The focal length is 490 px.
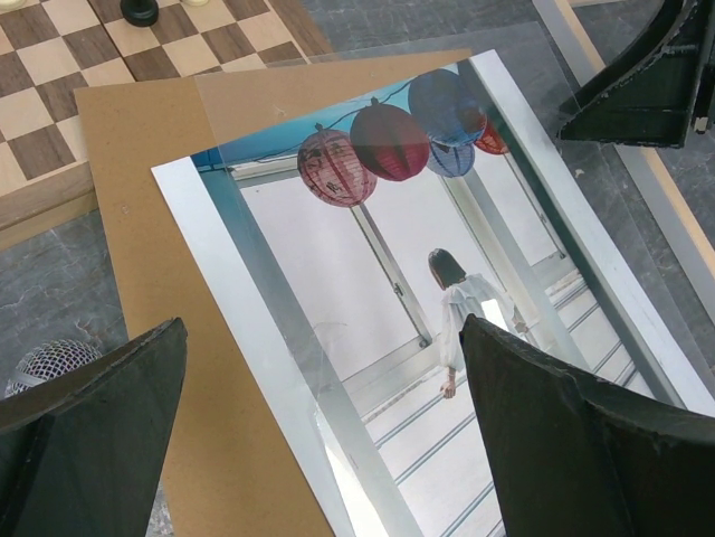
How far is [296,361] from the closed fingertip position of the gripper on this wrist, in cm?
15.5

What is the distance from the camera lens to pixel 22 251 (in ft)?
0.951

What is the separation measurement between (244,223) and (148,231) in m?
0.059

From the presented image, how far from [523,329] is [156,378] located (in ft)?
0.939

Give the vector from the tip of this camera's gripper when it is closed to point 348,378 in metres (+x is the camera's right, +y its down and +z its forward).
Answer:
(0.004, 0.050, 0.154)

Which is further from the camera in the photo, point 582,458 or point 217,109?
point 217,109

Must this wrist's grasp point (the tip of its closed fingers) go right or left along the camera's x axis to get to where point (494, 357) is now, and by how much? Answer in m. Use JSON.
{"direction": "right", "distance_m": 0.045}

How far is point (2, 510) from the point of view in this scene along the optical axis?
0.205 feet

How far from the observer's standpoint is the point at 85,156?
29.4 cm

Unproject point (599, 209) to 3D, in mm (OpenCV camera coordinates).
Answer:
(204, -50, 420)

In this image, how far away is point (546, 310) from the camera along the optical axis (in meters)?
0.361

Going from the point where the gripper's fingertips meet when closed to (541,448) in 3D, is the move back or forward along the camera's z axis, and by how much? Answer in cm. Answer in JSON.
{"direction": "back", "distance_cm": 5.1}

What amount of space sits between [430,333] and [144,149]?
0.728ft

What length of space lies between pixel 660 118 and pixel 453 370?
228 mm

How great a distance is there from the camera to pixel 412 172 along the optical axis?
358 millimetres

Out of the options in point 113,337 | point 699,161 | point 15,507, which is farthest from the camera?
point 699,161

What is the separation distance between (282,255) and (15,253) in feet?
0.544

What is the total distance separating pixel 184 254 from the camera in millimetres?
293

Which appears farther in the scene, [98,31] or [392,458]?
[98,31]

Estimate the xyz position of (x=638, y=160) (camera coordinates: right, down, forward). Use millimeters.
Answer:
(244, -94, 432)

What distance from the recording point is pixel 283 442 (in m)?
0.281

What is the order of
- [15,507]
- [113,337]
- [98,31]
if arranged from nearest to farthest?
[15,507] → [113,337] → [98,31]

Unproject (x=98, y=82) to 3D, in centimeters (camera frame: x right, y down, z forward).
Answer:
(-17.2, -12.4, 31.2)

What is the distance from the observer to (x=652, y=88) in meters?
0.340

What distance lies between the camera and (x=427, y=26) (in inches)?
17.31

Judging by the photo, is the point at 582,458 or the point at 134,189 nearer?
the point at 582,458

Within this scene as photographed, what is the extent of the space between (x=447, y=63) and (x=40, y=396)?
0.386 metres
